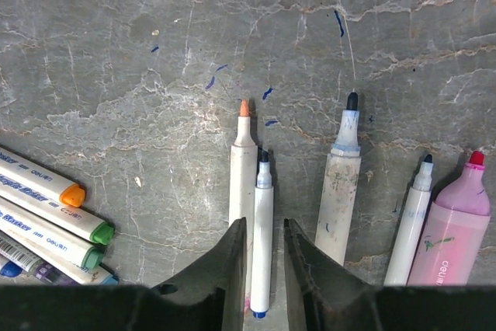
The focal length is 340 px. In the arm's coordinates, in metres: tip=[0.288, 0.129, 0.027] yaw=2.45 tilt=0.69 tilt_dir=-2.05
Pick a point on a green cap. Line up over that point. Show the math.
Green cap: at (102, 232)
Spot straight below the gripper: (270, 216)
Gap right in the image: about -0.092 m
Gap up in the image: about -0.015 m
Image right, in the arm's axes = (cos(yaw), sin(yaw)) = (cos(2.45), sin(2.45)) = (-0.770, 0.638)
Image up, in the arm's axes = (-sin(yaw), cos(yaw)) = (-0.638, -0.770)
Move = gap right * image right + gap up * image up = -0.092 * (-0.770, 0.638) + (-0.015) * (-0.638, -0.770) = (0.080, -0.047) m
New position = tip + move = (0.288, 0.129) + (0.080, -0.047) = (0.368, 0.082) m
Length of the move = sqrt(0.080^2 + (-0.047)^2) = 0.093 m
Lined up before moving (within 0.02 m)? 0.093 >= 0.02, so no
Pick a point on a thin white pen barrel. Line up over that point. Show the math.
Thin white pen barrel: at (342, 166)
Spot straight below the gripper: (270, 216)
Gap right in the image: about 0.032 m
Gap up in the image: about 0.027 m
Image right, in the arm's axes = (cos(yaw), sin(yaw)) = (cos(2.45), sin(2.45)) = (-0.770, 0.638)
Image up, in the arm's axes = (-sin(yaw), cos(yaw)) = (-0.638, -0.770)
Move = gap right * image right + gap up * image up = 0.032 * (-0.770, 0.638) + 0.027 * (-0.638, -0.770) = (-0.042, 0.000) m
New position = tip + move = (0.288, 0.129) + (-0.042, 0.000) = (0.246, 0.129) m
Length of the move = sqrt((-0.042)^2 + 0.000^2) = 0.042 m
Lined up before moving (within 0.02 m)? 0.042 >= 0.02, so no
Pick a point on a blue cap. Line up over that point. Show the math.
Blue cap: at (11, 271)
Spot straight below the gripper: (270, 216)
Gap right in the image: about -0.157 m
Gap up in the image: about -0.044 m
Image right, in the arm's axes = (cos(yaw), sin(yaw)) = (cos(2.45), sin(2.45)) = (-0.770, 0.638)
Image up, in the arm's axes = (-sin(yaw), cos(yaw)) = (-0.638, -0.770)
Move = gap right * image right + gap up * image up = -0.157 * (-0.770, 0.638) + (-0.044) * (-0.638, -0.770) = (0.149, -0.066) m
New position = tip + move = (0.288, 0.129) + (0.149, -0.066) = (0.437, 0.063) m
Length of the move = sqrt(0.149^2 + (-0.066)^2) = 0.163 m
Lined up before moving (within 0.02 m)? 0.163 >= 0.02, so no
